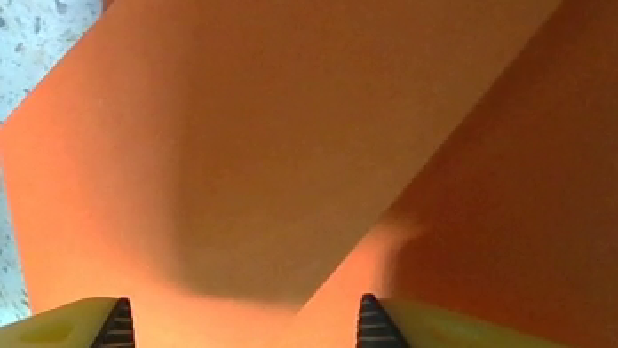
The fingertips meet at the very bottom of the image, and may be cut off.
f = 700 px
Please report the distance between the fingertips and the orange paper at [338, 4]. (Unit: cm)
~4.8 cm
